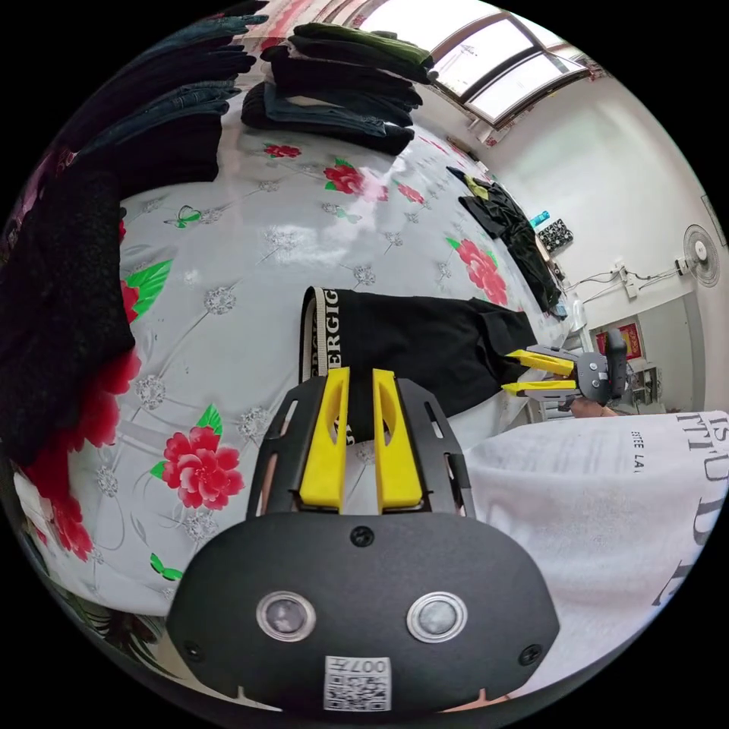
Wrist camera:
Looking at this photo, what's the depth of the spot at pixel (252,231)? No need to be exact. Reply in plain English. Seen from the camera, the spot at pixel (252,231) lies at a depth of 24 centimeters.
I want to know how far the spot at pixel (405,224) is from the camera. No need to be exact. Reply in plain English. The distance between the camera and the spot at pixel (405,224) comes out to 40 centimeters.
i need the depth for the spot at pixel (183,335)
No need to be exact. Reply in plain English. The distance between the camera and the spot at pixel (183,335) comes out to 18 centimeters.
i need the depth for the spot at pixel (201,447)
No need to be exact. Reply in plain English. From the lens, the spot at pixel (201,447) is about 17 centimeters away.
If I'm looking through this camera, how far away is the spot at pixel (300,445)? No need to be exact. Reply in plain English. The camera sees the spot at pixel (300,445) at a depth of 8 centimeters.
